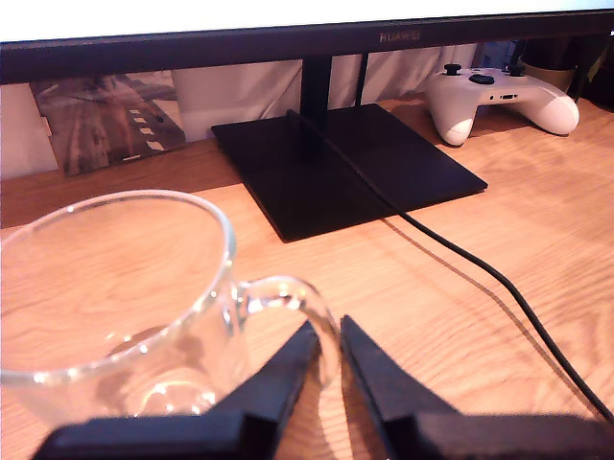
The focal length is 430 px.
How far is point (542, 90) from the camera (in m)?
0.444
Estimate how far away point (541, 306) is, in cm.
25.9
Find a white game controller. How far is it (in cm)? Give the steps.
Pixel: (455, 90)
Edges: (430, 106), (564, 93)
Span in pixels = sqrt((564 - 430)^2 + (106 - 93)^2) = 135 px
Real span ≈ 14.0 cm
Distance from the camera = focal length * real span / span in pixels = 430 * 14.0 / 135 = 44.6 cm
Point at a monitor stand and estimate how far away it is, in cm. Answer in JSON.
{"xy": [303, 187], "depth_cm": 34.1}
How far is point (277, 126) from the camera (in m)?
0.425
